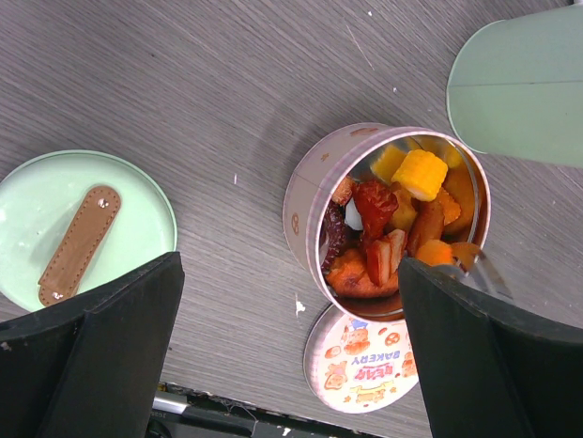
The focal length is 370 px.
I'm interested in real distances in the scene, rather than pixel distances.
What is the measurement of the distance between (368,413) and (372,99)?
30.4 centimetres

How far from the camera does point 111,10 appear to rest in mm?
209

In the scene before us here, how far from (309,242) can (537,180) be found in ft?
0.871

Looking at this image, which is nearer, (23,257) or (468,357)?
(468,357)

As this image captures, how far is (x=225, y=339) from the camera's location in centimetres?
29.4

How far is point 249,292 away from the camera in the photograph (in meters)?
0.288

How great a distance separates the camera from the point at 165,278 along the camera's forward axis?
0.128 m

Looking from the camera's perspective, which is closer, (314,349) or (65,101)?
(65,101)

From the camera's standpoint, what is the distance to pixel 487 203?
0.833 ft

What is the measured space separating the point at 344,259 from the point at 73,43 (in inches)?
8.65

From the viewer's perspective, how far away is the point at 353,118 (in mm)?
273

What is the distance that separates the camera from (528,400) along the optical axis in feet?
0.220

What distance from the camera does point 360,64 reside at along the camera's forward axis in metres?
0.263

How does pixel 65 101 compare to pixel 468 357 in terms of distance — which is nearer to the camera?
pixel 468 357

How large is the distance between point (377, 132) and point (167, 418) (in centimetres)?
27.2

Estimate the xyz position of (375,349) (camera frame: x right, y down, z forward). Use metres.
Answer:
(0.075, 0.117, 0.328)

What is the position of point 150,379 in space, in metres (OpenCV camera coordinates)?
(-0.044, 0.050, 0.115)

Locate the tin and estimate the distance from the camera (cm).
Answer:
(309, 195), 23.1 cm
